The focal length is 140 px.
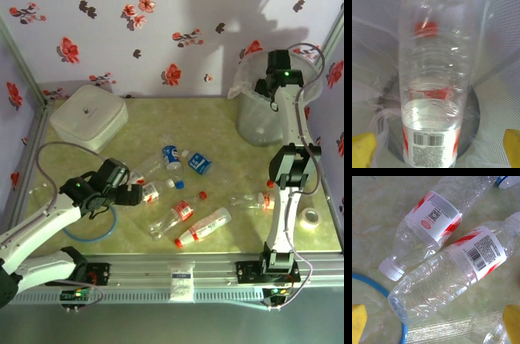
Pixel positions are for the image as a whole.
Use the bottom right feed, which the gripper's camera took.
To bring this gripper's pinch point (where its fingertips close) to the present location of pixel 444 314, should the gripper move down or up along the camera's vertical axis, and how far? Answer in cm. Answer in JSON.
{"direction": "down", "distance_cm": 5.9}

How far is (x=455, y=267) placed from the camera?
0.545 ft

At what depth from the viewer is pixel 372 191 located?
0.733 feet

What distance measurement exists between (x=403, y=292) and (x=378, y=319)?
8.3 centimetres

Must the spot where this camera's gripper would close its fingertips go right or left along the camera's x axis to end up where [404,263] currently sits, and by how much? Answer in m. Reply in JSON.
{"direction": "left", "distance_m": 0.040}

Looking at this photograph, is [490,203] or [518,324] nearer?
[518,324]

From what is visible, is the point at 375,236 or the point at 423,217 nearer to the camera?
the point at 423,217

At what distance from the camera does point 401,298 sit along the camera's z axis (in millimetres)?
167

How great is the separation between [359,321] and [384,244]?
15.3cm

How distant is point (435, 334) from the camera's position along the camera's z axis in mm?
218

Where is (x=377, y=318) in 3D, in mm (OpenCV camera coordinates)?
(-91, 91, 209)

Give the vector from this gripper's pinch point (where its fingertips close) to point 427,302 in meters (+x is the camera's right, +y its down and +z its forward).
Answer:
(-0.010, 0.021, 0.071)

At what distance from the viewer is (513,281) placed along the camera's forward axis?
23.9cm

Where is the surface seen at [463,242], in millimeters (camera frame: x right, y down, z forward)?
(35, -23, 177)

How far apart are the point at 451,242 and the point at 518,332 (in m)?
0.17

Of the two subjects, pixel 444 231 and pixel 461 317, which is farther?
pixel 461 317

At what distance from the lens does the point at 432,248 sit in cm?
17.6

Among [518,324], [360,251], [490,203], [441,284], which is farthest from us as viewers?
[490,203]

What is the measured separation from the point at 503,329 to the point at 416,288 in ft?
0.56

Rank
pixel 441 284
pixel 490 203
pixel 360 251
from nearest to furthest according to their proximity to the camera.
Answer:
1. pixel 441 284
2. pixel 360 251
3. pixel 490 203

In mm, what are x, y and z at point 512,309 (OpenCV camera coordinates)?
(47, 30, 85)

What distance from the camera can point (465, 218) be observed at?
0.783ft

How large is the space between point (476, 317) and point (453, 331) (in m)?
0.04

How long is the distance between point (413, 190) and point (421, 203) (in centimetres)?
7.8

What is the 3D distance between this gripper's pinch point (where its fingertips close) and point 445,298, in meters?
0.08

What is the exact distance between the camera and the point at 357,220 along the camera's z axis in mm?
217

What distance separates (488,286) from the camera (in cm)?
23.4
